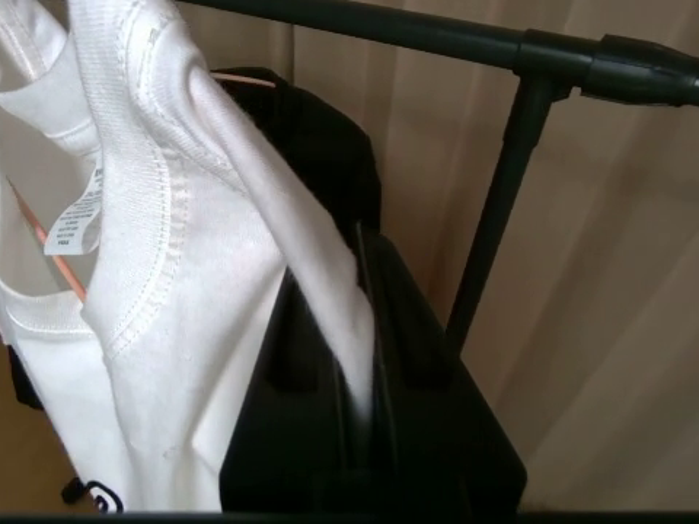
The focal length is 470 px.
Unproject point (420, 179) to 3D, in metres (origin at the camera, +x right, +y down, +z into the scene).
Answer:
(0.113, -0.133, 0.776)

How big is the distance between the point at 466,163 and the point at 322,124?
0.792 feet

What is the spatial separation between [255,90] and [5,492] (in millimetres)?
1182

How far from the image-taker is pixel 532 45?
10.79 inches

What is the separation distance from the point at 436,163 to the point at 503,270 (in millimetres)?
221

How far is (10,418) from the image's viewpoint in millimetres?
1206

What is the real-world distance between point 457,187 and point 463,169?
1.35 inches

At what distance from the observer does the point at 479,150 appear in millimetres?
699

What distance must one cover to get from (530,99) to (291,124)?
346mm

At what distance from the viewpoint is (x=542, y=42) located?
0.894 ft

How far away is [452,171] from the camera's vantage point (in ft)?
2.431

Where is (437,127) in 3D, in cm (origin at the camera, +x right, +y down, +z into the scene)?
(12.7, -19.6, 69.8)

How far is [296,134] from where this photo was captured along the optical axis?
1.921 ft

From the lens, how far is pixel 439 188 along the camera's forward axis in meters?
0.773

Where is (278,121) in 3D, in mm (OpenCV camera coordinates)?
(-85, -167, 556)

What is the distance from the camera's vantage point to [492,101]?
2.107 feet

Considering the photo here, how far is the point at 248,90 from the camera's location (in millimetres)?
531
